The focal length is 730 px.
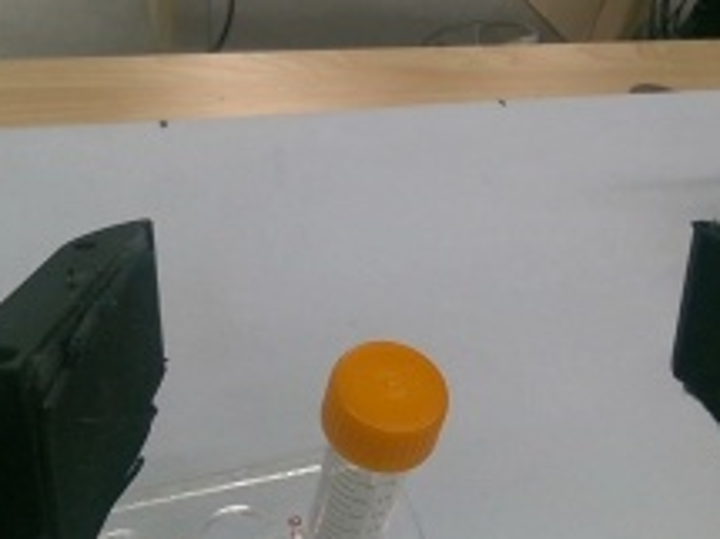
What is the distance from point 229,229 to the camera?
0.322m

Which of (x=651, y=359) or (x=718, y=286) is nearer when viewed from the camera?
(x=718, y=286)

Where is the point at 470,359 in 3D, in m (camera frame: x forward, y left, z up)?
(0.291, -0.044, -0.036)

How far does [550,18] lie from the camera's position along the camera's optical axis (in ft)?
6.856

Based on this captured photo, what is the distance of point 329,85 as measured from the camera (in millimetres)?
460

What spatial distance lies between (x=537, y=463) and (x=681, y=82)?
0.392 metres

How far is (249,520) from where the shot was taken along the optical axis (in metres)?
0.155

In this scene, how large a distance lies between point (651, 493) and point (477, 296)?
103 millimetres

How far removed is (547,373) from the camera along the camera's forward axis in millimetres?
293

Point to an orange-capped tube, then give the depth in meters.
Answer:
[363,520], 0.138 meters

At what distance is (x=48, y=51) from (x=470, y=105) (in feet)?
4.905

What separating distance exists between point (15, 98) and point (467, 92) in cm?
27.7

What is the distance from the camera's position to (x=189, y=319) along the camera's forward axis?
0.282 metres

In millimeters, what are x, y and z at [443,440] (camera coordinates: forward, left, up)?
(263, -30, -61)

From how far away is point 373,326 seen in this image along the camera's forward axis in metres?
0.295

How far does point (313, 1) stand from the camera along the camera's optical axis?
2026mm

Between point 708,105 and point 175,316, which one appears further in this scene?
point 708,105

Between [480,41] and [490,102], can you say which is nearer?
[490,102]
